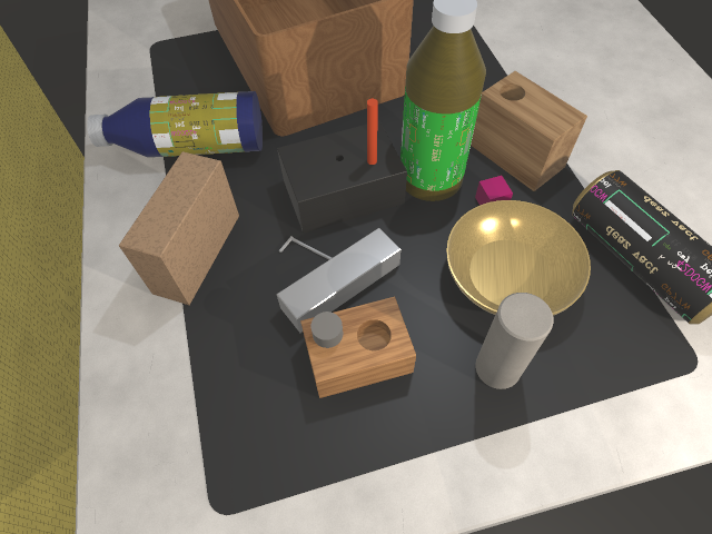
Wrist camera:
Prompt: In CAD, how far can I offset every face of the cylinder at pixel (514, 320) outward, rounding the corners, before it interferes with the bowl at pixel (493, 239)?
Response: ~1.2 cm.

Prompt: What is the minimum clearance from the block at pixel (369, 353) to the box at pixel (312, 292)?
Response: ~0.6 cm.

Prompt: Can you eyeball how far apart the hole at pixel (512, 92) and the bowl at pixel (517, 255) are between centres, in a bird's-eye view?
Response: ~15.4 cm.

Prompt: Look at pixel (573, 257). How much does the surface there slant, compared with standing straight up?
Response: ~36°.

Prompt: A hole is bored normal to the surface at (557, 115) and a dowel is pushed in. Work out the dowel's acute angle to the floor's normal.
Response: ~0°.

